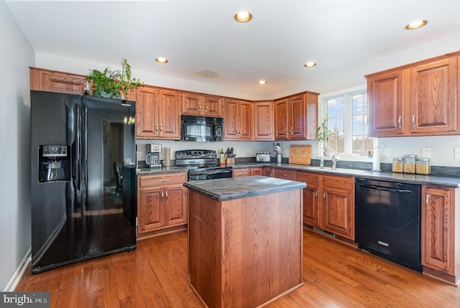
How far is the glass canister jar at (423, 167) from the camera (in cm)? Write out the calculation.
Opposite edges: (423, 157), (423, 174)
Actual size ≈ 19.8 cm
Size in pixels = 174 - 157 = 17 px
Focal length ≈ 220 px
Distance from the camera = focal length · actual size / size in pixels = 220 · 19.8 / 17 = 256.2 cm
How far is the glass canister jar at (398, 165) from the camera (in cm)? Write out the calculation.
Opposite edges: (397, 157), (397, 173)
Actual size ≈ 19.3 cm
Size in pixels = 173 - 157 = 16 px
Distance from the camera = focal length · actual size / size in pixels = 220 · 19.3 / 16 = 265.4 cm
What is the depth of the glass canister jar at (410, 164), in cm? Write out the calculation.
Opposite edges: (410, 154), (410, 173)
Actual size ≈ 23.2 cm
Size in pixels = 173 - 154 = 19 px
Distance from the camera = focal length · actual size / size in pixels = 220 · 23.2 / 19 = 268.6 cm
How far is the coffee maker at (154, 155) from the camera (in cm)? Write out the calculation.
Opposite edges: (153, 143), (153, 167)
Actual size ≈ 38.0 cm
Size in pixels = 167 - 143 = 24 px
Distance from the camera = focal length · actual size / size in pixels = 220 · 38.0 / 24 = 348.3 cm
